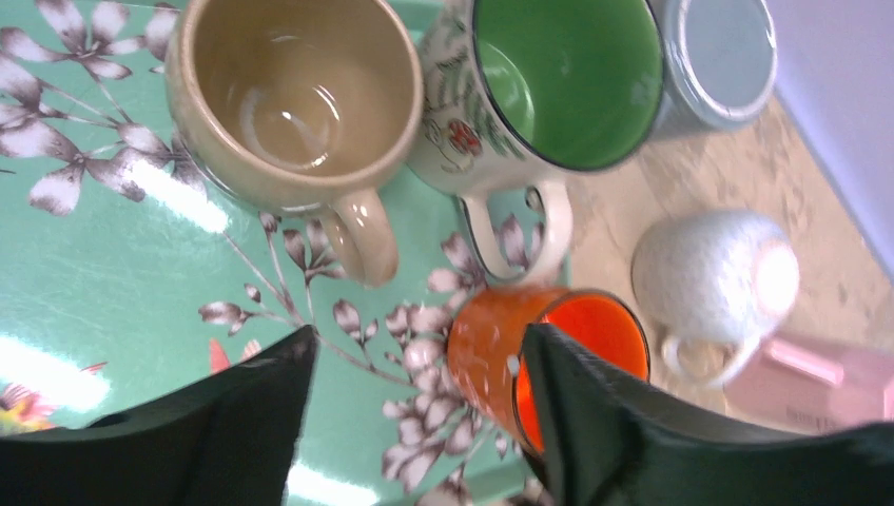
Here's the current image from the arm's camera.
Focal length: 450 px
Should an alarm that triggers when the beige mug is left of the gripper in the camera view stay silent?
no

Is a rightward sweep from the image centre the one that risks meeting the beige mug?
no

